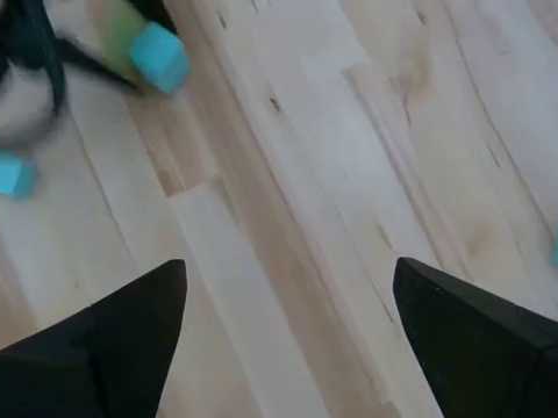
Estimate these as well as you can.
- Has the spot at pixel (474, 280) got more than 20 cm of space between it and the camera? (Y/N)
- Y
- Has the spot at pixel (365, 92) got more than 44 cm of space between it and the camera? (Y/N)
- N
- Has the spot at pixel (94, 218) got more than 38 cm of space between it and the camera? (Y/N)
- N
